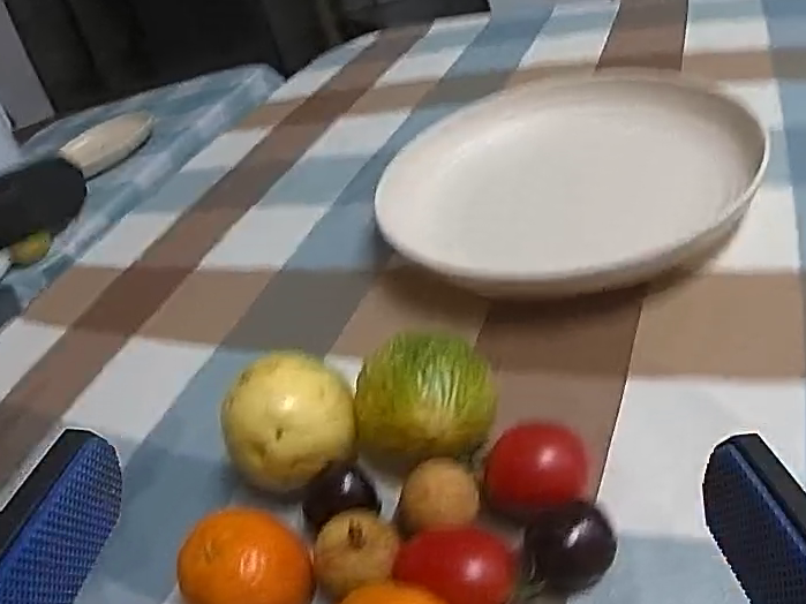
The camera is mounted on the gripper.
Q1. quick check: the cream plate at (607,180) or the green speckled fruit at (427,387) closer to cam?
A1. Should be the green speckled fruit.

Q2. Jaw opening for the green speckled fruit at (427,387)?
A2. I'd put it at 0.045 m.

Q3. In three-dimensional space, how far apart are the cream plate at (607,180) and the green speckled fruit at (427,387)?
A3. roughly 0.186 m

